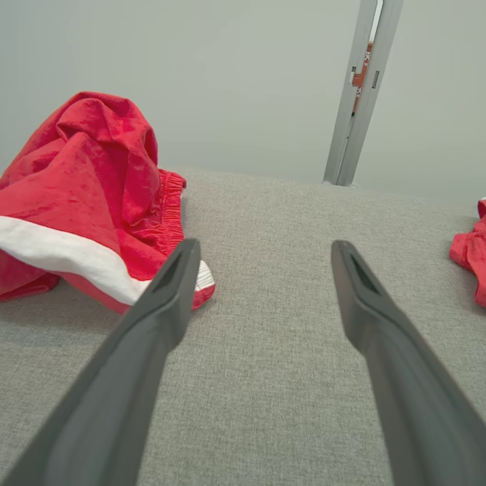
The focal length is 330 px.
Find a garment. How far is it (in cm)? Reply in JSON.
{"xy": [77, 218], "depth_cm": 19.7}
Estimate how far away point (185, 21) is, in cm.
65.3
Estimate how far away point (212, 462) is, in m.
0.172
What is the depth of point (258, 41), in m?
0.668
